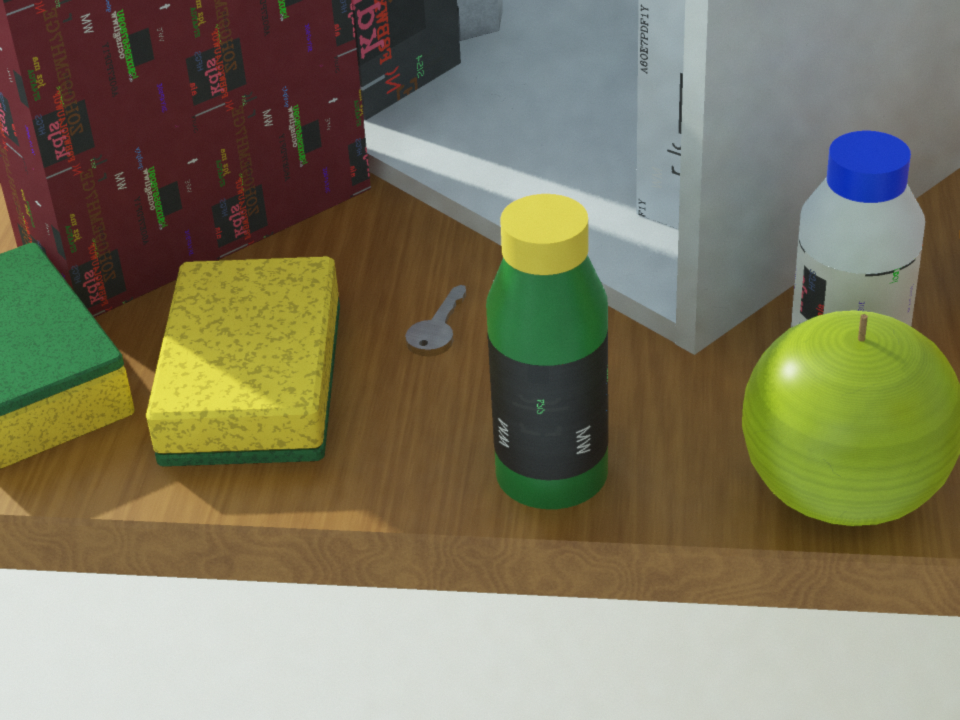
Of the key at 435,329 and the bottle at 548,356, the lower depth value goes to the bottle.
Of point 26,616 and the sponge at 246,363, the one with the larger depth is point 26,616.
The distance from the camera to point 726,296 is 71.6 cm.
